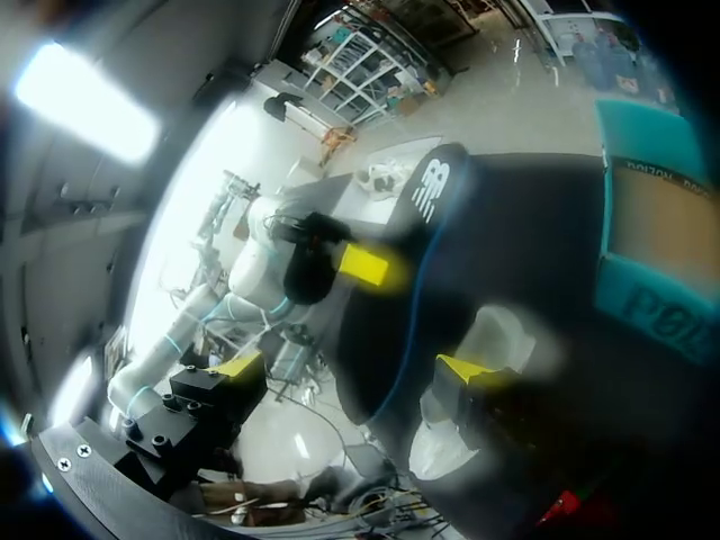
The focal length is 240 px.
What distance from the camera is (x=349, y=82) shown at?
3075 mm

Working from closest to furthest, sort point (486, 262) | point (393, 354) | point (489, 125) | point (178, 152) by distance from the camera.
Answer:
point (393, 354) → point (486, 262) → point (489, 125) → point (178, 152)

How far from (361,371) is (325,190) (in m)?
1.276

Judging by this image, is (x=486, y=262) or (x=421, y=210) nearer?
(x=421, y=210)

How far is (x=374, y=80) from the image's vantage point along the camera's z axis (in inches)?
122.51

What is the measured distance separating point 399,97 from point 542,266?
3.326 metres

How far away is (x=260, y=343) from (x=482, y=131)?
2.784m

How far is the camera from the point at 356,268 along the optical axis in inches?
7.67

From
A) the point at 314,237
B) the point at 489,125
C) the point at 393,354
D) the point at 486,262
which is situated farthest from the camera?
the point at 489,125

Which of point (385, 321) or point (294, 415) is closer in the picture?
point (385, 321)

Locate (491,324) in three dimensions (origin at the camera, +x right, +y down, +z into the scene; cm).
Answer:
(17.1, 6.4, 25.3)

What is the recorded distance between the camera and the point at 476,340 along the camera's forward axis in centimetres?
27.8

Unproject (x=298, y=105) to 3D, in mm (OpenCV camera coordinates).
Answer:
(-1077, -3350, 3804)

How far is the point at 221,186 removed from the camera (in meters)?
1.391

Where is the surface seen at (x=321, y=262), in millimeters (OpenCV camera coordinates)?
(-36, -12, 272)

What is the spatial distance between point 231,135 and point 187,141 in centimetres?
89.3

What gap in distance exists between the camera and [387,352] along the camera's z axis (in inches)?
6.66

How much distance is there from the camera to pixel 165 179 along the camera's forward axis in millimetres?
3101

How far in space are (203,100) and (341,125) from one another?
3047mm

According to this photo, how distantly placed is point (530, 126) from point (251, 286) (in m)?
2.113

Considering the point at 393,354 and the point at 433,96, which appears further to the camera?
the point at 433,96

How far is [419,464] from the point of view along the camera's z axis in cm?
25.9

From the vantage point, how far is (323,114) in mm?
4234
